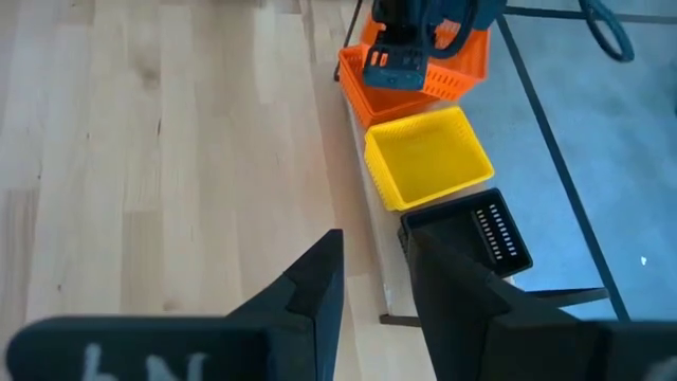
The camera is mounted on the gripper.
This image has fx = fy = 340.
To centre the black basket at x=476, y=238 in the photo, should the black basket at x=476, y=238 be slid right or left, as seen from the camera?
(A) right
(B) left
-> (B) left
Looking at a transparency of this image from its reverse side, is the black basket at x=476, y=238 to the left or right?
(A) left
(B) right
-> (A) left
